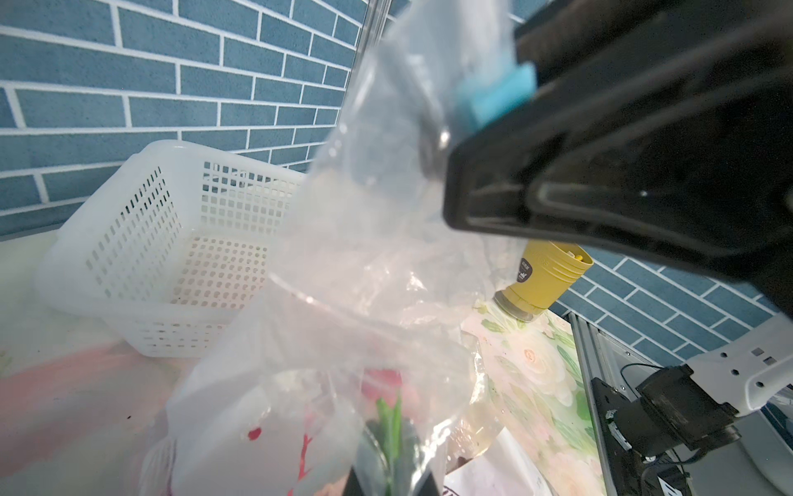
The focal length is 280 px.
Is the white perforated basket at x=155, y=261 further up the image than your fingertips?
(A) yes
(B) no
A
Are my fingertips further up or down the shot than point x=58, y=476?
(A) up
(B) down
A
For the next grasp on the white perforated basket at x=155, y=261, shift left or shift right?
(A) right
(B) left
B
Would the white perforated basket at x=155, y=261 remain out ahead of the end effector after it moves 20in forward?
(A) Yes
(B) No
B
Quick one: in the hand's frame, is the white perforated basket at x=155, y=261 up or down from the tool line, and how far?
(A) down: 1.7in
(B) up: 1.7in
A
